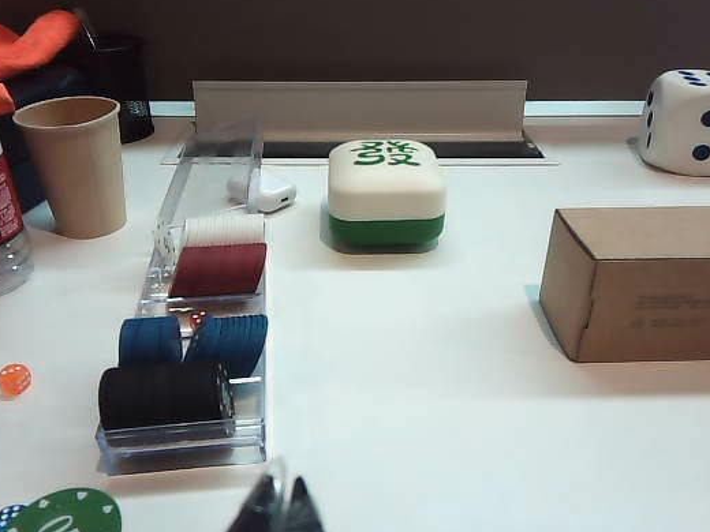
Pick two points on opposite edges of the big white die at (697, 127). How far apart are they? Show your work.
Actual size ≈ 10.2 cm
Endpoints: (689, 174), (709, 69)
Apparent size = √((709 - 689)² + (174 - 69)²) = 107 px
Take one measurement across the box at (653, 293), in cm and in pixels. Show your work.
Actual size ≈ 8.8 cm
Endpoints: (652, 208), (654, 360)
Apparent size = √((654 - 652)² + (360 - 208)²) = 152 px
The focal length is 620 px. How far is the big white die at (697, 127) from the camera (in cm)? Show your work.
Depth = focal length × actual size / apparent size = 620 × 10.2 / 107 = 59.1 cm
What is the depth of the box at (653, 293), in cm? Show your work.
Depth = focal length × actual size / apparent size = 620 × 8.8 / 152 = 35.9 cm
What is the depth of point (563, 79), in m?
0.710
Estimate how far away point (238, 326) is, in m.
0.316
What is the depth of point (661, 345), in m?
0.348
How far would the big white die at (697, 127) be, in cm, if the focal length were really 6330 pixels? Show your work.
Depth = focal length × actual size / apparent size = 6330 × 10.2 / 107 = 603.4 cm
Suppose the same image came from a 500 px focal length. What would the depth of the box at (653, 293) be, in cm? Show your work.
Depth = focal length × actual size / apparent size = 500 × 8.8 / 152 = 28.9 cm
